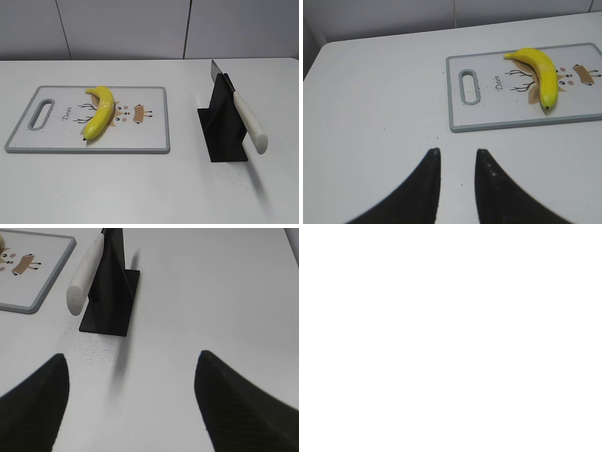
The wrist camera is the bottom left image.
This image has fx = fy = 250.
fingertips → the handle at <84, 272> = 179 millimetres.
